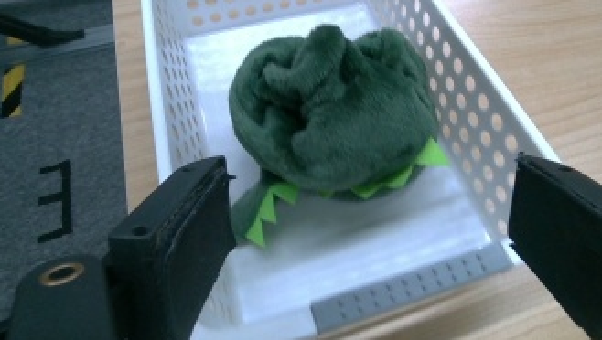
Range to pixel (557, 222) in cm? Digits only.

7.9

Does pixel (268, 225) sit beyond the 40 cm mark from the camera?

No

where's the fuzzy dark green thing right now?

it's lying inside the white basket.

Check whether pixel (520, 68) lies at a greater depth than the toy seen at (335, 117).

Yes

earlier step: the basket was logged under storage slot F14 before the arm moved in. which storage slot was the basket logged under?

the basket was logged under slot F14.

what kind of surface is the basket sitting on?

it's sitting on a light wood-look tabletop.

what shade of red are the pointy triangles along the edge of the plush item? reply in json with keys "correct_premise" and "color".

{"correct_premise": false, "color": "bright green"}

